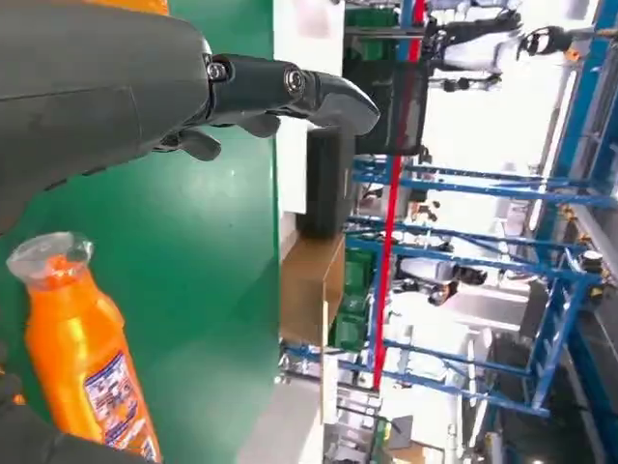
Q1. So is point (66, 349) further from the camera than 200 mm, would you say?
A1. Yep

Q2. What's the camera depth reading for point (43, 330), in mm? A rough figure will do.
A2. 339

Q3. Depth of point (75, 339) from the viewer, in mm? A rough figure will do.
A3. 347

Q4. camera to point (84, 328) distance pls
I need it in mm. A rough figure will do.
A4. 354

Q5. How far into the scene is point (536, 40), counting from the camera, in mm? A rough figure will do.
A5. 2599

Q6. I want to know how far point (84, 328) is from point (536, 40). I need it in mm. A rough figure will do.
A6. 3018

Q7. Please determine how far apart point (66, 349) and point (75, 339) are. I need it in mm. A rough figure will do.
A7. 11

